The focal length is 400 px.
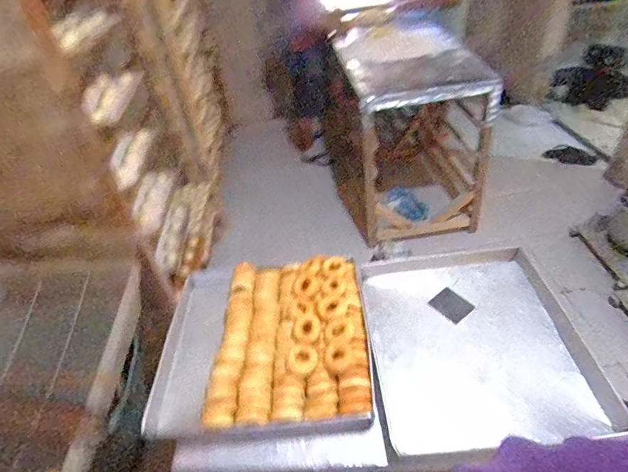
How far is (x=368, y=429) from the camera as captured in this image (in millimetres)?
865

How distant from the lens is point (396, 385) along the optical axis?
0.946 m

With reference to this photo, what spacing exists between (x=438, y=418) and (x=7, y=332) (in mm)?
1136

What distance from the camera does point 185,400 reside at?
3.161 ft

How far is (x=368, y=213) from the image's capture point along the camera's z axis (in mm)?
2247

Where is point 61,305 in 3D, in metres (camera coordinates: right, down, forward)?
(-0.709, 0.193, 1.136)

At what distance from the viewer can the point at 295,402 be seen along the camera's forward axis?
879mm

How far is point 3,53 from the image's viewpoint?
0.979m

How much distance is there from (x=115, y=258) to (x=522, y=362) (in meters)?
1.205

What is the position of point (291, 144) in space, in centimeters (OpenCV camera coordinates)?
(-16.2, -65.9, 288.1)

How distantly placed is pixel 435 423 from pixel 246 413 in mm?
414

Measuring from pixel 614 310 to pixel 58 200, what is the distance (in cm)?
231.3

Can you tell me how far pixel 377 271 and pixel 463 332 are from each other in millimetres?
282

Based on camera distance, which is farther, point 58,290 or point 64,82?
point 58,290

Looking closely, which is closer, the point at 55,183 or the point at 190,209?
the point at 55,183

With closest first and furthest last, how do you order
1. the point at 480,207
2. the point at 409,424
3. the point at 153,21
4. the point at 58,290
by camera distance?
the point at 409,424 < the point at 58,290 < the point at 153,21 < the point at 480,207

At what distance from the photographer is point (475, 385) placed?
0.939 metres

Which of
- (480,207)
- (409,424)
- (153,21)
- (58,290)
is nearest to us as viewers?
(409,424)

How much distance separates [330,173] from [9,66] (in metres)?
1.892

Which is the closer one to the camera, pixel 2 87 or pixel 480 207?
pixel 2 87

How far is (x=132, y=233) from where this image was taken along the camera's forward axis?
1304mm

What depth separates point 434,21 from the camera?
247.2cm

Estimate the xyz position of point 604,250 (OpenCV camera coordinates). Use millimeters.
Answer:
(1523, 75, 2101)
